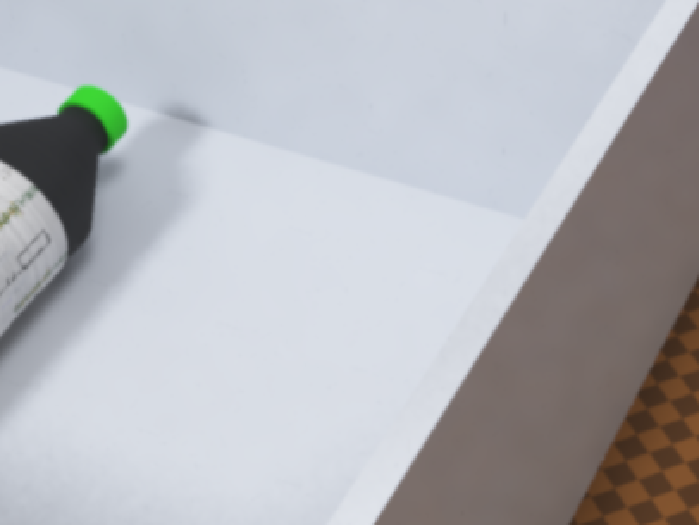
**Does pixel (388,193) sit beyond the 13 inches mark from the camera?**
Yep.

**Is pixel (383,140) less than 40 inches from the camera?**
Yep.

**What distance separates pixel (279,501) from the camera? A rough figure will do. Reply in plain English.**
It's about 27 inches away.

**From where the camera stands, is pixel (527,64) or pixel (191,104) closer? Reply in plain English.**
It looks like pixel (527,64) is nearer.

